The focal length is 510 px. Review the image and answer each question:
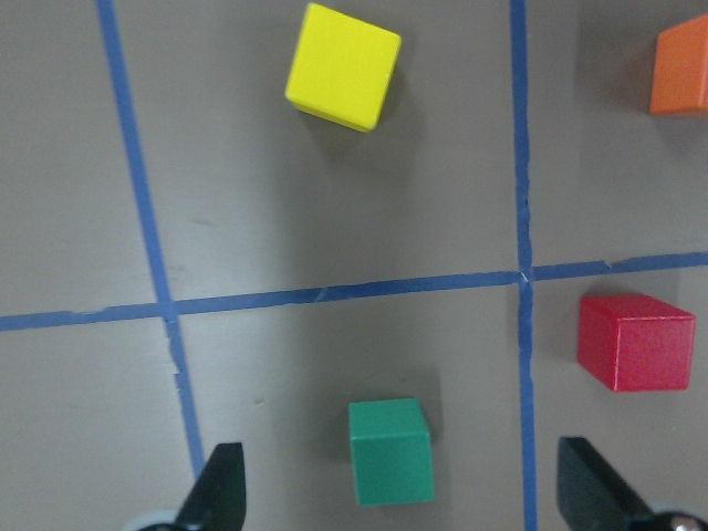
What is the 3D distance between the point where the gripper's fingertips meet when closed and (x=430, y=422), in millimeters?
214

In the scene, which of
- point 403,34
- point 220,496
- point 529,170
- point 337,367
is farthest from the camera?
point 337,367

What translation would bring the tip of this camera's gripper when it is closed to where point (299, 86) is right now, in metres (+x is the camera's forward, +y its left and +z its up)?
(0.107, 0.042, 0.151)

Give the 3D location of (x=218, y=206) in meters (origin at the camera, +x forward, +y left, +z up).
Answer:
(0.328, 0.088, 0.039)

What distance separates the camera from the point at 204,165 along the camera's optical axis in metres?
0.322

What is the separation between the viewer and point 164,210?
12.88 inches

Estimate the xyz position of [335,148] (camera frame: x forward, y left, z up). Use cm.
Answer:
(32.2, 1.3, 7.5)

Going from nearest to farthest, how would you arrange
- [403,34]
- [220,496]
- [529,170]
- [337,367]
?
[220,496] → [403,34] → [529,170] → [337,367]

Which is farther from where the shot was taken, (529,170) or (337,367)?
(337,367)

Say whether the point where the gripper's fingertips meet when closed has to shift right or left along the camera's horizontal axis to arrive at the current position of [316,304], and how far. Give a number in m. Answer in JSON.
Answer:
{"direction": "left", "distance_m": 0.039}

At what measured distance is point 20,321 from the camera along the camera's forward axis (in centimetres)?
33.9

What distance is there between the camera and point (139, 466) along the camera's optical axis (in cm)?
36.5

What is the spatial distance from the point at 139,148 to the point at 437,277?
20.6 centimetres

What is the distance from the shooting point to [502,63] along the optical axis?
0.314m

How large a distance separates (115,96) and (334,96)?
0.142m

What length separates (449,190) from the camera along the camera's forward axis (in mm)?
330

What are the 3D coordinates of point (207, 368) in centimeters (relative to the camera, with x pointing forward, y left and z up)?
(35.1, 10.2, -6.9)

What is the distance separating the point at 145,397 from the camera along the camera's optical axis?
354 millimetres

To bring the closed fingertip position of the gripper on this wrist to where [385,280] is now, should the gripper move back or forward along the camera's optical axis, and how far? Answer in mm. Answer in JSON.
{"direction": "forward", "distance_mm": 181}

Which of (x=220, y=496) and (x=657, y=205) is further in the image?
(x=657, y=205)

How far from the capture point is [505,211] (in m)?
0.335

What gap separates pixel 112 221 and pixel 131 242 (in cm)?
1.7

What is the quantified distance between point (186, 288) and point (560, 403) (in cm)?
27.2

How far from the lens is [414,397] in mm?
359

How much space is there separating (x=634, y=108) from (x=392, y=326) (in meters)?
0.208

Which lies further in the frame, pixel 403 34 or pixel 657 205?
pixel 657 205

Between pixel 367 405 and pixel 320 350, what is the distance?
0.050 metres
